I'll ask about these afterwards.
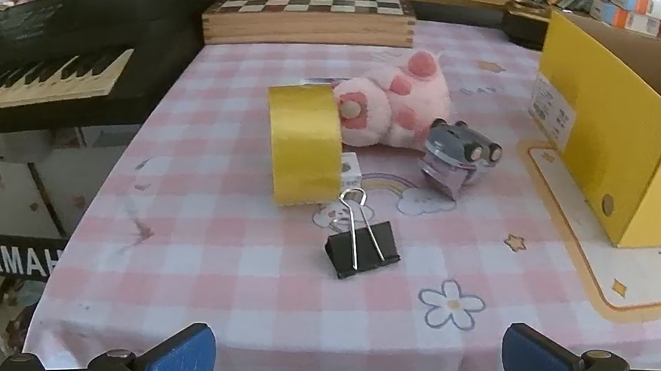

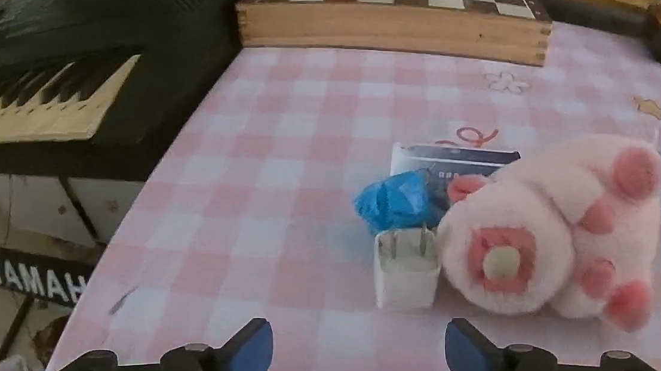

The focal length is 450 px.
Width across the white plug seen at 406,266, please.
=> Around 0.028 metres.
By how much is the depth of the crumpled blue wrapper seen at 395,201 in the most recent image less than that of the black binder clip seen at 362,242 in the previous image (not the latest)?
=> 0.079 metres.
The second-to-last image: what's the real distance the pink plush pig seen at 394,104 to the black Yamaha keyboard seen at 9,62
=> Around 0.609 metres.
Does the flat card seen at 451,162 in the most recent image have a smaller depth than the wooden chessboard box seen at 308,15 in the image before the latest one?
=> Yes.
